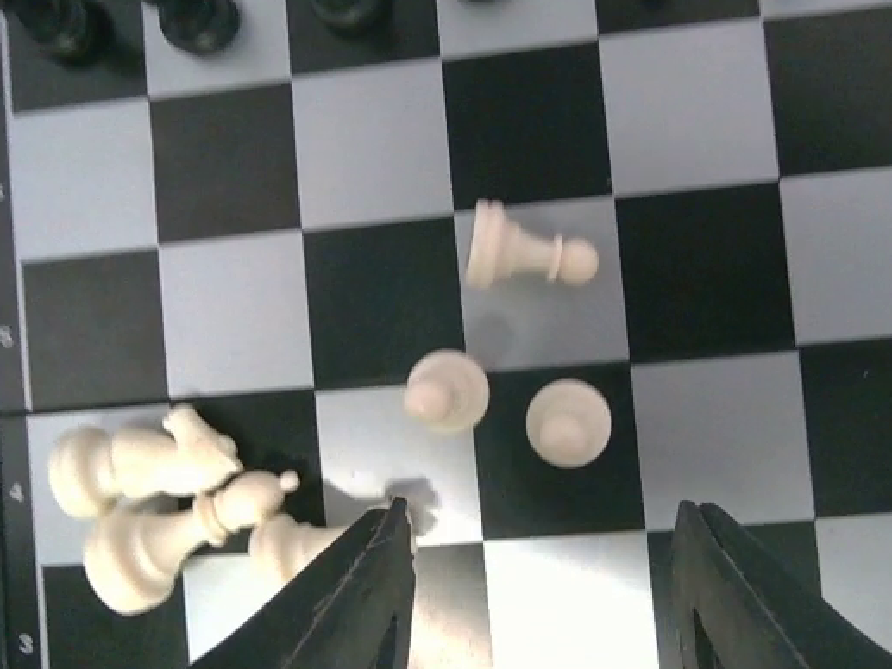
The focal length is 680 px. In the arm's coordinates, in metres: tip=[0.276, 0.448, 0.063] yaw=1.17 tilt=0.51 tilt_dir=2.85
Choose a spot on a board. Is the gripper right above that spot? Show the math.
Board: pixel (701, 116)
Going straight down, the gripper lands at: (552, 488)
Offset right in the picture: about 0.029 m
Offset up in the picture: about 0.072 m
Picture right, in the arm's axes = (cos(yaw), sin(yaw)) = (cos(1.17), sin(1.17)) = (0.390, 0.921)
Picture up, in the arm's axes = (-sin(yaw), cos(yaw)) = (-0.921, 0.390)
Move = offset right * picture right + offset up * picture up = 0.029 * (0.390, 0.921) + 0.072 * (-0.921, 0.390) = (-0.055, 0.055) m
Target = tip + move = (0.276, 0.448) + (-0.055, 0.055) = (0.221, 0.503) m
Length of the move = sqrt((-0.055)^2 + 0.055^2) = 0.078 m
Lined up (within 0.02 m)? 0.078 >= 0.02, so no
